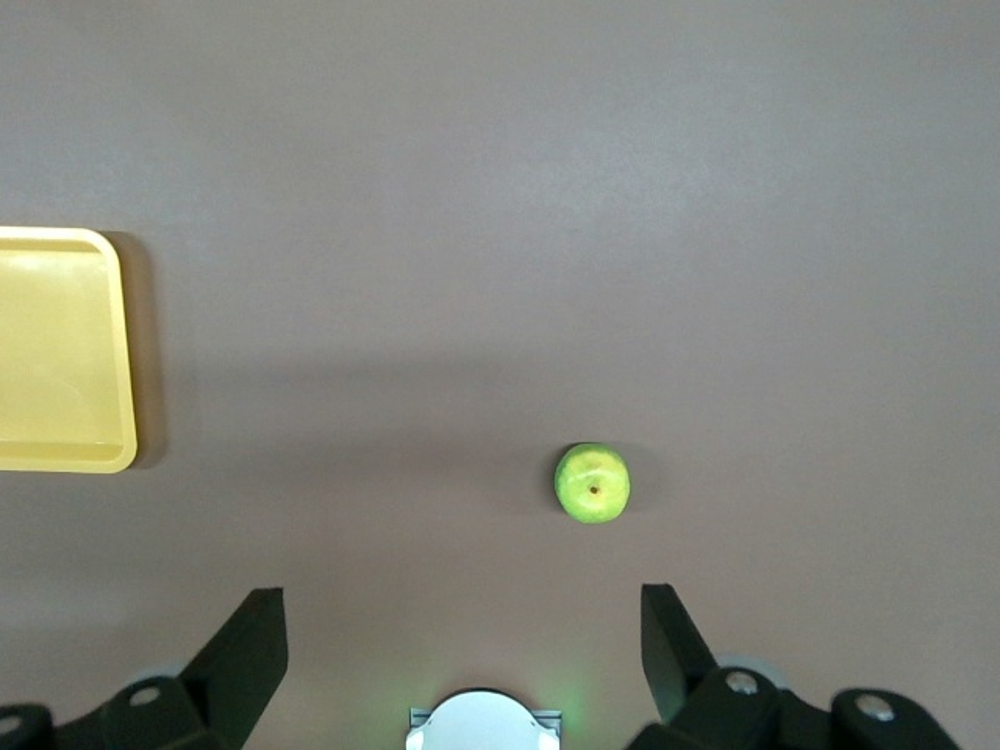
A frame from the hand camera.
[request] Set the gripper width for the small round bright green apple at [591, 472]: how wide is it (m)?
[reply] 0.074 m
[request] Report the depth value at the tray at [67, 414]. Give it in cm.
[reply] 67.8 cm
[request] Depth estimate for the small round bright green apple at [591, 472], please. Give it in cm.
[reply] 60.5 cm
